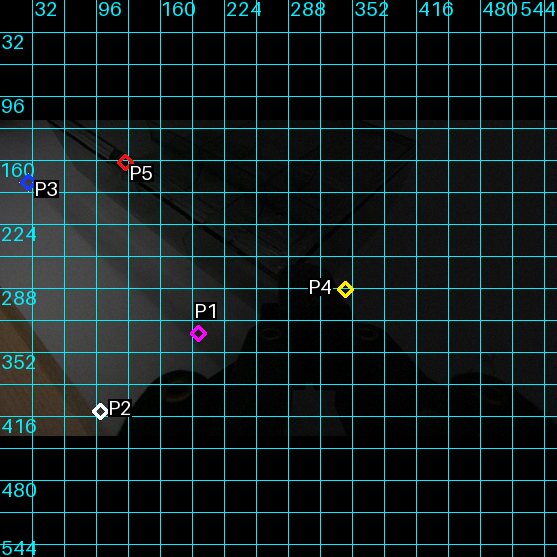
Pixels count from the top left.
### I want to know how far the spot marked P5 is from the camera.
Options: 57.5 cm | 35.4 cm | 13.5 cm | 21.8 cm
13.5 cm

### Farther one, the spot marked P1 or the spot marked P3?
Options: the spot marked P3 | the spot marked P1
the spot marked P3

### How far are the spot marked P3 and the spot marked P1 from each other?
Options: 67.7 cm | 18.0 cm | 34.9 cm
18.0 cm

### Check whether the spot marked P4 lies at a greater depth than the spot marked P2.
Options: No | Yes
Yes

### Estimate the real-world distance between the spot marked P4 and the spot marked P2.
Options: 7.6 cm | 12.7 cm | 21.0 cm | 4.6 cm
12.7 cm

